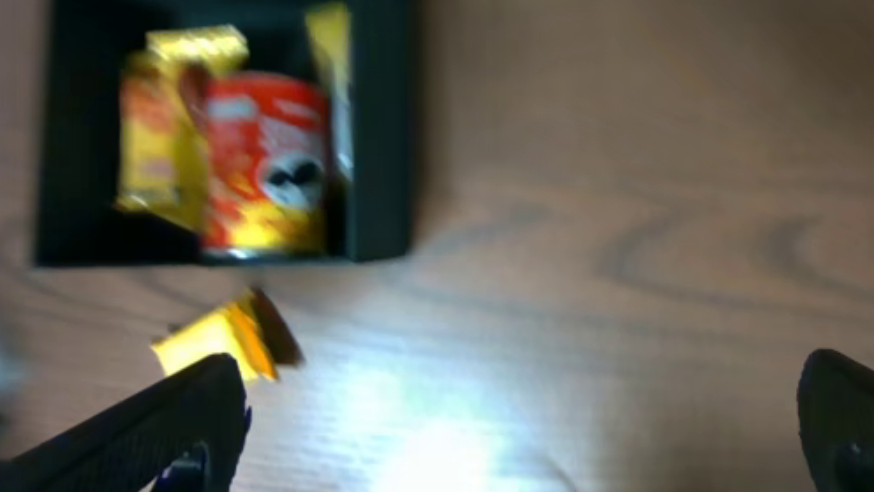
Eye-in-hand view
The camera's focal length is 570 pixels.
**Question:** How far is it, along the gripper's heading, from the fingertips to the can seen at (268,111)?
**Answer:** 23.1 cm

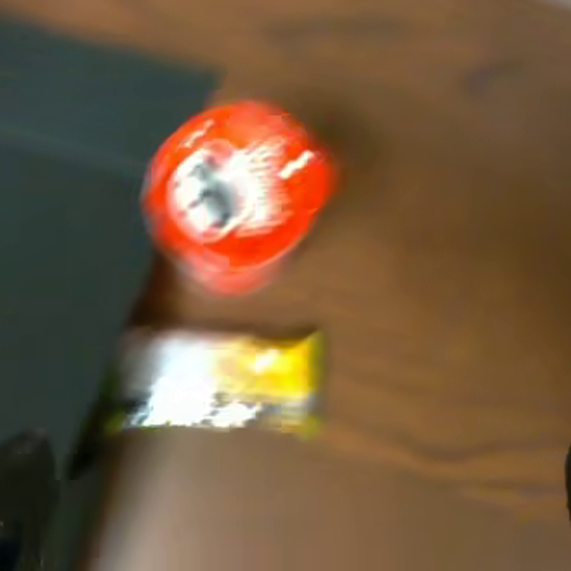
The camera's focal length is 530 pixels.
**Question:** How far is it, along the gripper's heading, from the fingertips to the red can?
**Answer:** 15.0 cm

